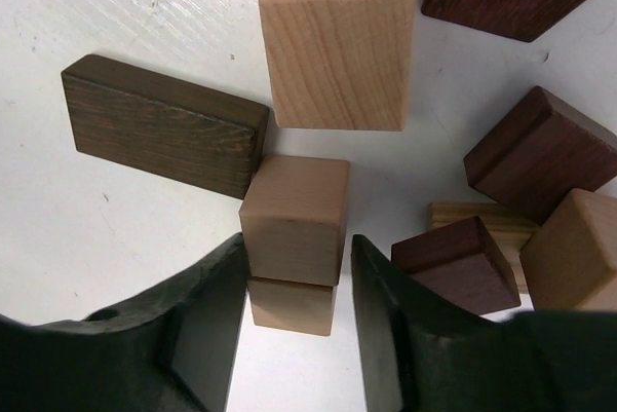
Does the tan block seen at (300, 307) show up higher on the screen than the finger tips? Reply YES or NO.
NO

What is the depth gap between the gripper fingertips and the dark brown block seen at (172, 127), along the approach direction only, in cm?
Approximately 1.0 cm

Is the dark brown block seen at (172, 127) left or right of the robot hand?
Left

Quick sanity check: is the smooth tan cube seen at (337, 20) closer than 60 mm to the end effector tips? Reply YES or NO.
NO

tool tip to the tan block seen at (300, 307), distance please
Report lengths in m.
Approximately 0.023 m

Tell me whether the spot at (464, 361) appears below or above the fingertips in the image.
Below

